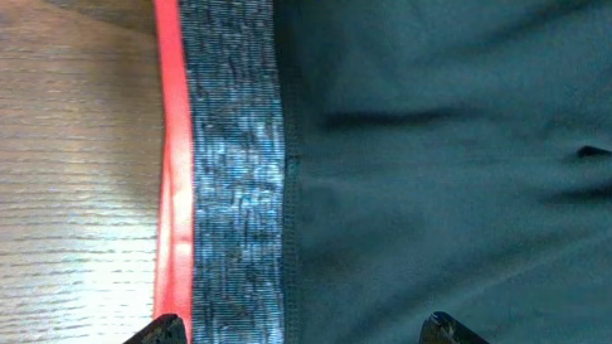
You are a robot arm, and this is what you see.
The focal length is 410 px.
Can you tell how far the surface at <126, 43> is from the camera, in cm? 15.7
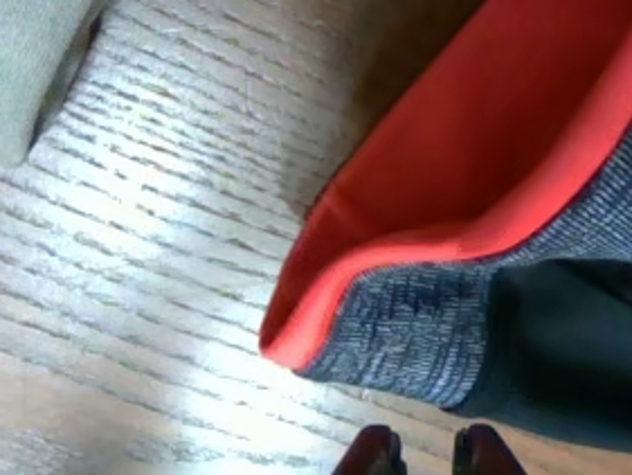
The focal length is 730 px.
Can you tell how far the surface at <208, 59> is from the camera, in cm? 15.4
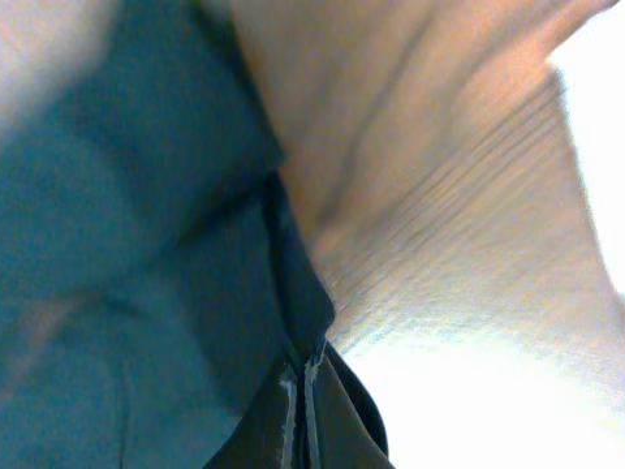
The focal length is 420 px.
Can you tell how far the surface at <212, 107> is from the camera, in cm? 15.5
